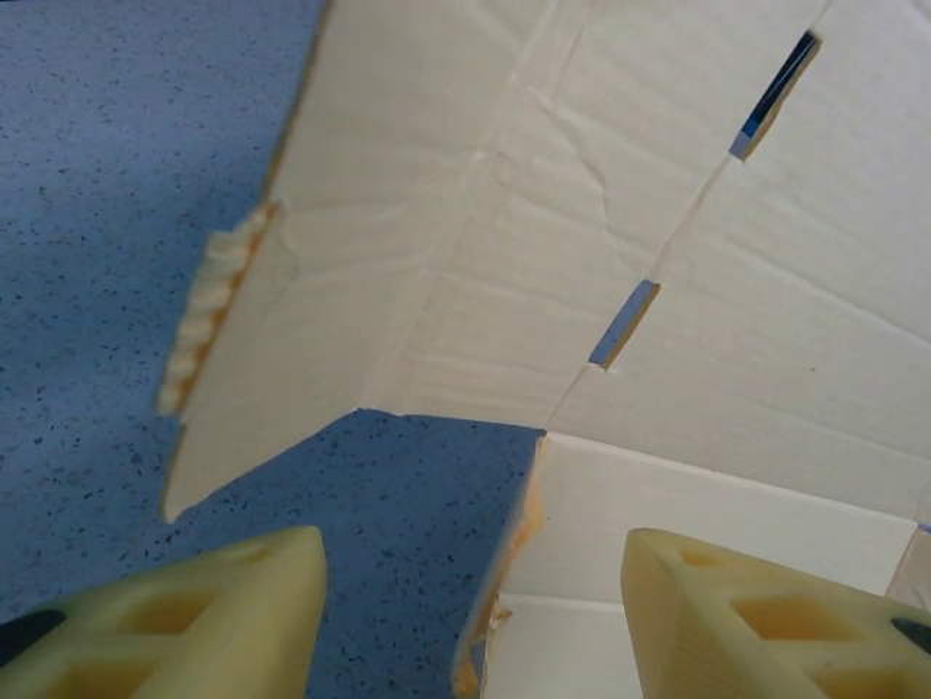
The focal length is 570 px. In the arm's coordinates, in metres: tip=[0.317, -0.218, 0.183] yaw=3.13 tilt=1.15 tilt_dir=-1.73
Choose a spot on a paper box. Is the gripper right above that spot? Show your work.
Paper box: at (502, 613)
Where the gripper would land: (341, 682)
Offset right in the picture ≈ 0.020 m
Offset up in the picture ≈ 0.001 m
Picture right, in the arm's axes = (cos(yaw), sin(yaw)) = (cos(3.13), sin(3.13)) = (-1.000, 0.012)
Picture up, in the arm's axes = (-sin(yaw), cos(yaw)) = (-0.012, -1.000)
Move = offset right × picture right + offset up × picture up = 0.020 × (-1.000, 0.012) + 0.001 × (-0.012, -1.000) = (-0.020, -0.001) m
Goal = tip + move = (0.317, -0.218) + (-0.020, -0.001) = (0.297, -0.219) m
Length of the move = √((-0.020)² + (-0.001)²) = 0.02002 m
Lined up (within 0.02 m)? 0.02002 ≥ 0.02, so no
